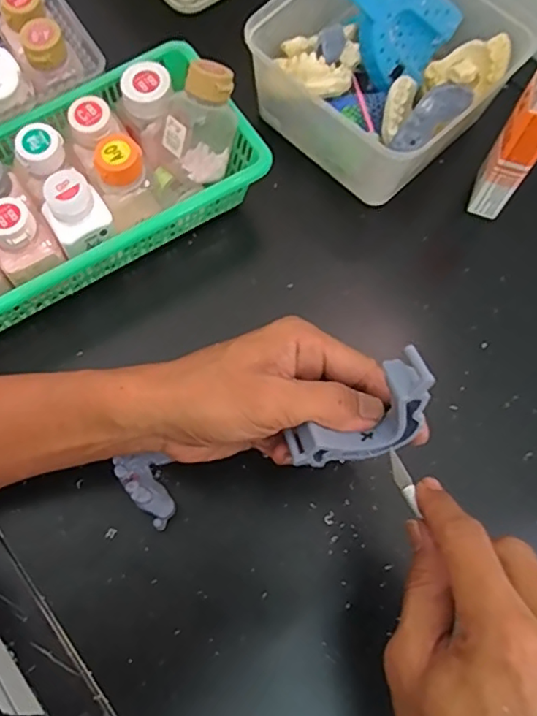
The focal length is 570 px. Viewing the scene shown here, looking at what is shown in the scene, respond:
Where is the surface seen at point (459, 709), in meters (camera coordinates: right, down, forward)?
(0.075, 0.139, 0.218)

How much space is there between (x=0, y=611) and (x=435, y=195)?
44.4 centimetres

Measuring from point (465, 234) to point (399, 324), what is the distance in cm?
9.6

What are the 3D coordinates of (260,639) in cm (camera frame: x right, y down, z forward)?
(-0.5, 18.1, 34.8)

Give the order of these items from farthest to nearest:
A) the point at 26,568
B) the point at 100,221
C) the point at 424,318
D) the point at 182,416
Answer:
the point at 424,318, the point at 100,221, the point at 26,568, the point at 182,416

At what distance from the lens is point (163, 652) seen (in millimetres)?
337

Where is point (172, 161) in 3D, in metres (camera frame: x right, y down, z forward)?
(-0.073, -0.145, 0.433)

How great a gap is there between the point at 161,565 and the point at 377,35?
411mm

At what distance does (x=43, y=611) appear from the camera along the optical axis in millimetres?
338

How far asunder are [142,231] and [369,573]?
27.2 centimetres

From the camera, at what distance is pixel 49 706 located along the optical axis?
317 mm

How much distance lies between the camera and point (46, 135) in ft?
1.259

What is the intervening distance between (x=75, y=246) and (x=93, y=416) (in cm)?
13.8

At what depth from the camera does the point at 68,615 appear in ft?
1.114

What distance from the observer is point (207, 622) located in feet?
1.134

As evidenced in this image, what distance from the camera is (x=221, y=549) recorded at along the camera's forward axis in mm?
363

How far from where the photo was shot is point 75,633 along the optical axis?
336 millimetres

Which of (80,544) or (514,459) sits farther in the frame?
(514,459)

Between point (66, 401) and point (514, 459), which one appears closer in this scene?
point (66, 401)

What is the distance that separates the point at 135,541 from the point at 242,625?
3.48 inches

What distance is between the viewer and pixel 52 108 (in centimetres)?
41.4

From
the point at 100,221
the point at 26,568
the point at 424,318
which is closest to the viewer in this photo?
the point at 26,568

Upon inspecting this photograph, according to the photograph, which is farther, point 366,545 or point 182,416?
point 366,545
